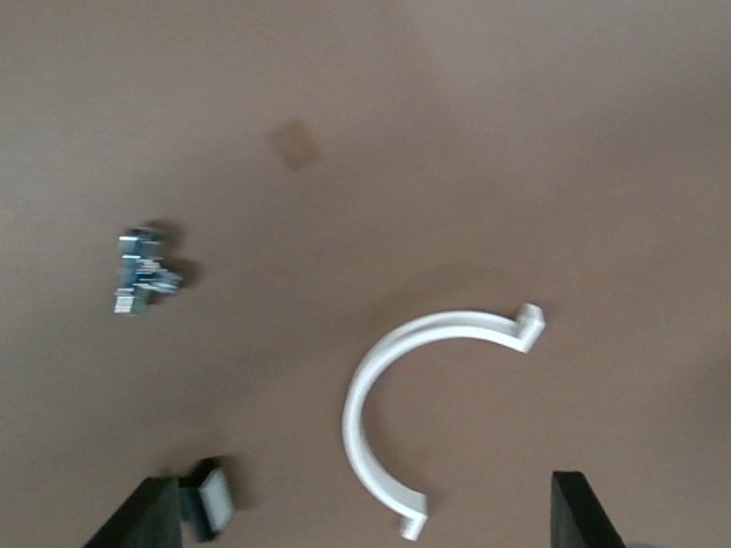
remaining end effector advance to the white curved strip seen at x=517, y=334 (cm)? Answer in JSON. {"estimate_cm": 25.6}
